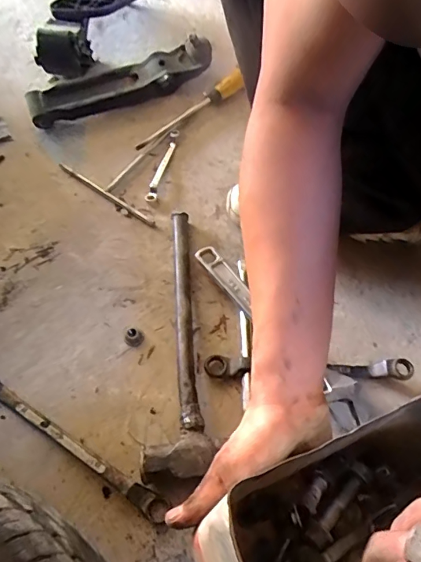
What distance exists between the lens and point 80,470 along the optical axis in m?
0.499

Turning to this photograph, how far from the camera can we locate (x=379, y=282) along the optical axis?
0.597 meters

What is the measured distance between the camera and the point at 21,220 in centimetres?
66.4

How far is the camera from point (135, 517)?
47.4 centimetres

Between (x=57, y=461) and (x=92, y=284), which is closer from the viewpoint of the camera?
(x=57, y=461)

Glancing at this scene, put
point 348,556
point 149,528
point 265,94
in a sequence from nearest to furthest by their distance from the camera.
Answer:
point 348,556
point 265,94
point 149,528

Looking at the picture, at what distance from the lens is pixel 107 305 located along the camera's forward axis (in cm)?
60.2

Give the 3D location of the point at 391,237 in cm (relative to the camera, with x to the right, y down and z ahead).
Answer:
(24.7, -6.0, 59.8)

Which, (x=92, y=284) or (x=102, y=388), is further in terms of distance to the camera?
(x=92, y=284)

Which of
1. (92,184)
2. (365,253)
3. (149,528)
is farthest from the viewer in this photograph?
(92,184)

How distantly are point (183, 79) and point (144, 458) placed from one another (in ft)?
2.010

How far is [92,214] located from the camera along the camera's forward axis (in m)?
0.675

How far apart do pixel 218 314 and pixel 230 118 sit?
358mm

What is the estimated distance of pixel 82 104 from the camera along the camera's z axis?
734 mm

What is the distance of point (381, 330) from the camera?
0.570 m

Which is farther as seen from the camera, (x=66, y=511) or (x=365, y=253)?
(x=365, y=253)

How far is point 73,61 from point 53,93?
0.249ft

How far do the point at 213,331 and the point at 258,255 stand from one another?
10.08 inches

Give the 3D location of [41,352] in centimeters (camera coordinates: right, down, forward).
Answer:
(-21.5, 9.2, 57.1)

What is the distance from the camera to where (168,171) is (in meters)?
0.701

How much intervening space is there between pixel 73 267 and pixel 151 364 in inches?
7.19

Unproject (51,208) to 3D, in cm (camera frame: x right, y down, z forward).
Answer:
(-23.6, -10.8, 67.6)

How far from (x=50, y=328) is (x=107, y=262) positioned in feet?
0.390
